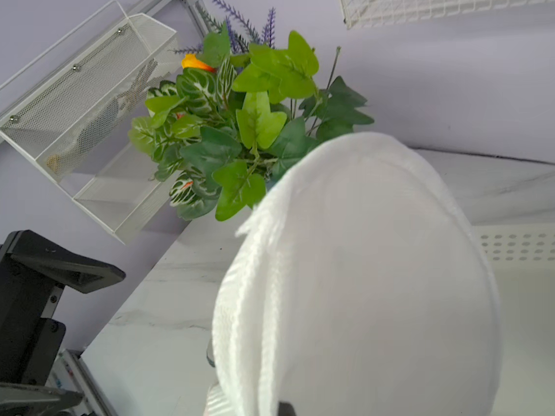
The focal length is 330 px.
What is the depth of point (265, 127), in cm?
31.5
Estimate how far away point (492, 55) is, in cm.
46.5
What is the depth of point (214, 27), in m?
0.760
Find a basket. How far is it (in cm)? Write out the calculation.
Position in the image: (57, 110)
Edge pixels: (48, 178), (175, 36)
Size in pixels = √((175 - 48)² + (178 - 36)²) = 191 px
Actual size ≈ 32.2 cm
Depth = focal length · actual size / size in pixels = 330 · 32.2 / 191 = 55.6 cm
